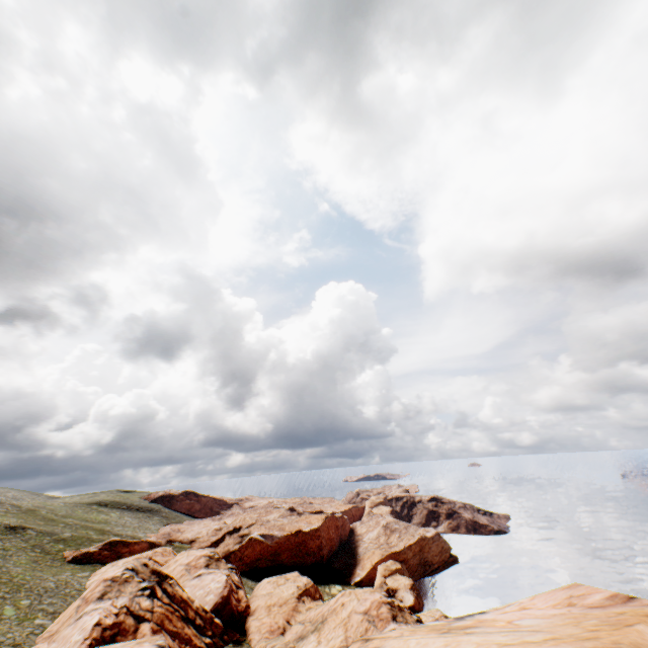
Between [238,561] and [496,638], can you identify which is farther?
[238,561]

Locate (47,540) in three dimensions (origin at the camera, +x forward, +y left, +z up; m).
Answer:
(52.72, 45.06, -35.17)

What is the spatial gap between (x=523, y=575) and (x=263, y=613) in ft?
179

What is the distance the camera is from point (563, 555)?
7294 centimetres

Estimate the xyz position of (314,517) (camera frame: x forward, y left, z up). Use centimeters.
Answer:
(7538, 224, -4511)

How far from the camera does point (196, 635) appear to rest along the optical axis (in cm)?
3197

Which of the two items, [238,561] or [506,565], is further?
[506,565]

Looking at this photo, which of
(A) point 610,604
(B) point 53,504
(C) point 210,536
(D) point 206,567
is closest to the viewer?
(A) point 610,604

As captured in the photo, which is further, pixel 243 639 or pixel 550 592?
pixel 243 639

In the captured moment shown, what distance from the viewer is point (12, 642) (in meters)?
27.7

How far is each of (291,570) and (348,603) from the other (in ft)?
100.0

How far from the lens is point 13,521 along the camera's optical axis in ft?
183

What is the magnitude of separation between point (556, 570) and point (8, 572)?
9107cm

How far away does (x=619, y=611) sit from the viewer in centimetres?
470

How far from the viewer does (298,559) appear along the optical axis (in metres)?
67.6

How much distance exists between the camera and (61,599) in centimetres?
3631

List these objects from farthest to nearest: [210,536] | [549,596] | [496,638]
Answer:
[210,536] → [549,596] → [496,638]

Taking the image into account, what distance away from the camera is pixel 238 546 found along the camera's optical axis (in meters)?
60.7

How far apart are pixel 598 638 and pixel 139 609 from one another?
129 feet

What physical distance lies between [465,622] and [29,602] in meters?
50.1

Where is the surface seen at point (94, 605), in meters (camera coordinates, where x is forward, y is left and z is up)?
(28.95, 20.49, -25.20)

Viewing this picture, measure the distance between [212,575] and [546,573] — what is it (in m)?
65.0

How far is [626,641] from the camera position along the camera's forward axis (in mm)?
3125
